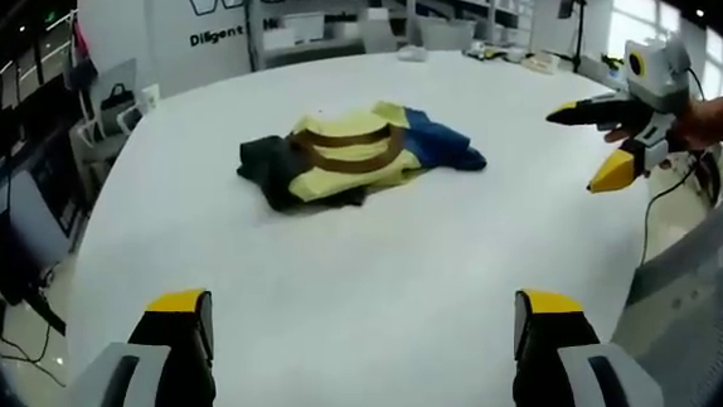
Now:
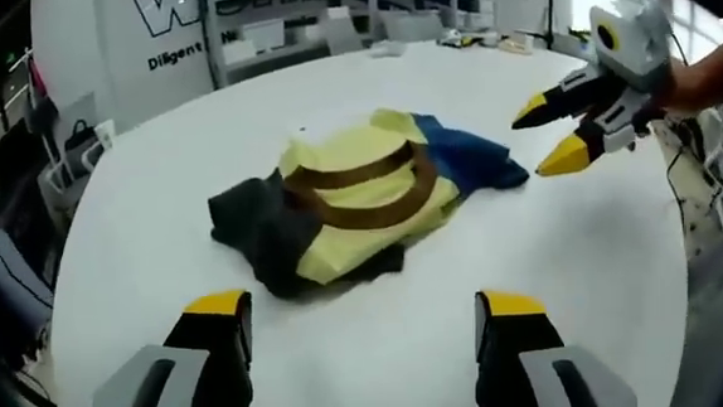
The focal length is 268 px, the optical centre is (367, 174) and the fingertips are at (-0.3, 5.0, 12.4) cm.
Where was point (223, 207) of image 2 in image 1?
[250, 150]
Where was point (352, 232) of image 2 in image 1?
[332, 173]
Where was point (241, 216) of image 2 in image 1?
[261, 156]
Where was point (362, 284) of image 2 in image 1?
[332, 209]
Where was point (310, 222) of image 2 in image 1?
[305, 163]
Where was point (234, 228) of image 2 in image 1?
[255, 164]
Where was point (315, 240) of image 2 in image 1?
[306, 173]
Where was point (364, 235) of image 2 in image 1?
[340, 176]
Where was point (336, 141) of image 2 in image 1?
[340, 119]
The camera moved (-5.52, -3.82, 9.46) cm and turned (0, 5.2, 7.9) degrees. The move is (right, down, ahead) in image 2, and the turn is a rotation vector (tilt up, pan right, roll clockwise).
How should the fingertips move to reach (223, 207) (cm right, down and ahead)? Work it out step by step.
In image 1: (250, 150)
Lens distortion: too large to triangulate
Depth ~ 20.9 cm
Right of the camera ~ -12.6 cm
Down from the camera ~ 2.8 cm
From the fingertips = (right, down, depth) - fingertips = (-12.6, 2.8, 20.9) - (-0.3, 5.0, 12.4) = (-12.3, -2.2, 8.5) cm
Would the fingertips close on that exact spot? no
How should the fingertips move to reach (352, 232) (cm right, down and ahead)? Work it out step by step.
In image 1: (332, 173)
Lens distortion: small
Without the rotation = (332, 173) rotated by (0, -5.2, -7.9) degrees = (307, 180)
Shift in y = 180 - 232 = -52 px
Pixels from centre = 180 - 174 = 6 px
Depth = (focal length * move down - pixels from centre * move ahead) / shift = (268 * (-3.82) - 6 * 9.46) / (-52) = (-1023.76 - 56.76) / (-52) = -1080.52 / (-52) = 20.8 cm
Right of the camera = (x - centre x) * depth / focal length = (352 - 367) * 20.8 / 268 = -1.2 cm
Down from the camera = (y - centre y) * depth / focal length = (232 - 174) * 20.8 / 268 = 4.5 cm
From the fingertips = (right, down, depth) - fingertips = (-1.2, 4.5, 20.8) - (-0.3, 5.0, 12.4) = (-0.9, -0.5, 8.4) cm
Would the fingertips close on that exact spot? no
